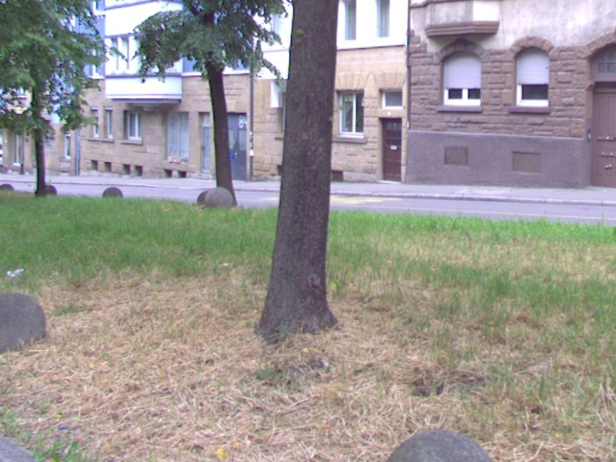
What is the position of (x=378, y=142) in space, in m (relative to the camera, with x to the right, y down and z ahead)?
(2.40, -2.91, 24.90)

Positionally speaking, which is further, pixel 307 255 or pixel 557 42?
pixel 557 42

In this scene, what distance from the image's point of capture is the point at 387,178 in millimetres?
24968

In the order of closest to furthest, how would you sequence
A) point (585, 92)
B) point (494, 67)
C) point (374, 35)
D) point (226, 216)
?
point (226, 216)
point (585, 92)
point (494, 67)
point (374, 35)

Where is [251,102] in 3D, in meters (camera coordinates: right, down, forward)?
(-2.25, -5.05, 30.10)

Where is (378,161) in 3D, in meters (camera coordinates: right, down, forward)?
(2.41, -2.31, 24.98)

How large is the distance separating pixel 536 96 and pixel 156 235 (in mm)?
14330

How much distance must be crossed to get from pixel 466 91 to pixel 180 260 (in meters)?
16.1

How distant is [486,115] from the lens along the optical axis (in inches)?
837

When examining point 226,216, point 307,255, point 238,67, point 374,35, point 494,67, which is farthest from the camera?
point 374,35

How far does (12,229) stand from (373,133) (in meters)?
15.5

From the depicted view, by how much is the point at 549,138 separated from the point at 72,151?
30.5 m

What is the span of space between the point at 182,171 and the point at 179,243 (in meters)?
26.1

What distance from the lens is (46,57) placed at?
17.6 meters

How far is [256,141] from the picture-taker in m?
30.1

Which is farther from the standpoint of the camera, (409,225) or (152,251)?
(409,225)

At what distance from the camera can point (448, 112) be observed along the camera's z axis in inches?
873

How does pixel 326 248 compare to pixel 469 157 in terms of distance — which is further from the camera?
pixel 469 157

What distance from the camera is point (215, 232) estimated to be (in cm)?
1012

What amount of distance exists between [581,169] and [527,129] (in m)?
2.06

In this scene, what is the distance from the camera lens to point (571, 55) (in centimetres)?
1887

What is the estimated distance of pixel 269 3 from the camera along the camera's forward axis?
1469cm

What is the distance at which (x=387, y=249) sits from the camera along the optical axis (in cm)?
794
